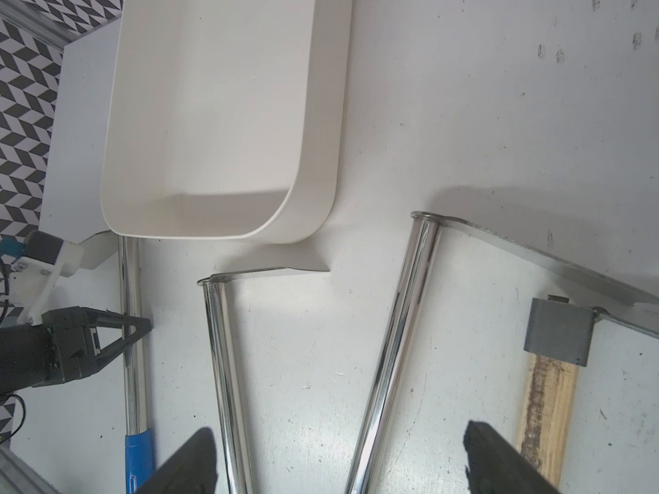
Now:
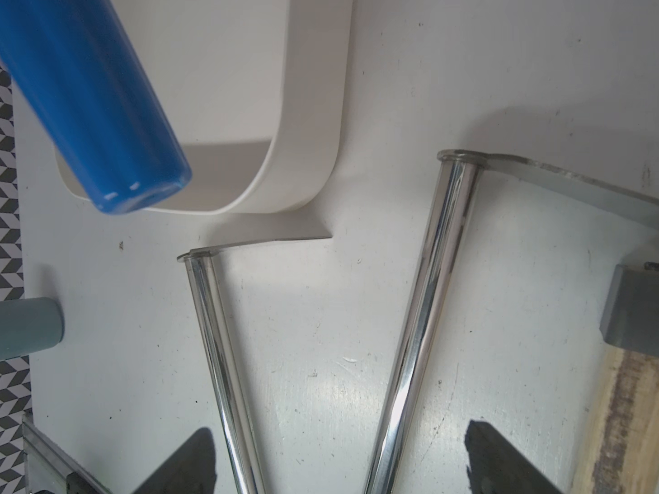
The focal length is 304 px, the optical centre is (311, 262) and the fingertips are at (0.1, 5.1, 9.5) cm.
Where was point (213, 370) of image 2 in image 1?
[218, 382]
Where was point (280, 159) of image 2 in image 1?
[293, 202]
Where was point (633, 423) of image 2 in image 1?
[544, 409]
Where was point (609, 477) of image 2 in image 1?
[531, 453]
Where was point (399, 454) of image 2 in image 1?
[377, 454]
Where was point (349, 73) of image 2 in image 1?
[346, 150]
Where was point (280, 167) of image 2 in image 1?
[292, 209]
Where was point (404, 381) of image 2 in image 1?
[383, 389]
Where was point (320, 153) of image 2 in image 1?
[320, 203]
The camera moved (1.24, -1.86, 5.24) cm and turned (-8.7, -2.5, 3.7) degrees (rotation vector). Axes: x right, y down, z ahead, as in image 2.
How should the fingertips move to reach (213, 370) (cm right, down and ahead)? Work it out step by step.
Same point in image 1: (218, 382)
Lens distortion: small
Corrected for the turn = (218, 382) rotated by (8.7, 2.5, -3.7) degrees = (242, 335)
Parallax in y = 335 − 370 = -35 px
Pixels from centre = 335 − 262 = 73 px
Depth = (focal length × move down − pixels from centre × move ahead) ÷ parallax = (304 × (-1.86) − 73 × 5.24) ÷ (-35) = (-565.44 − 382.52) ÷ (-35) = -947.96 ÷ (-35) = 27.1 cm
Right of the camera ≈ -8.8 cm
Down from the camera ≈ 9.0 cm
From the fingertips = (right, down, depth) − fingertips = (-8.8, 9.0, 27.1) − (0.1, 5.1, 9.5) = (-8.9, 3.9, 17.6) cm
Between the fingers? no
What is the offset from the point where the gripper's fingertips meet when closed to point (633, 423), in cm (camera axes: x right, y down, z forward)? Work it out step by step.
Same point in image 1: (544, 409)
Lens distortion: small
Corrected for the turn = (544, 409) rotated by (8.7, 2.5, -3.7) degrees = (559, 345)
Parallax in y = 345 − 423 = -78 px
Pixels from centre = 345 − 262 = 83 px
Depth = (focal length × move down − pixels from centre × move ahead) ÷ parallax = (304 × (-1.86) − 83 × 5.24) ÷ (-78) = (-565.44 − 434.92) ÷ (-78) = -1000.36 ÷ (-78) = 12.8 cm
Right of the camera ≈ 13.6 cm
Down from the camera ≈ 6.4 cm
From the fingertips = (right, down, depth) − fingertips = (13.6, 6.4, 12.8) − (0.1, 5.1, 9.5) = (13.5, 1.3, 3.3) cm
Between the fingers? no
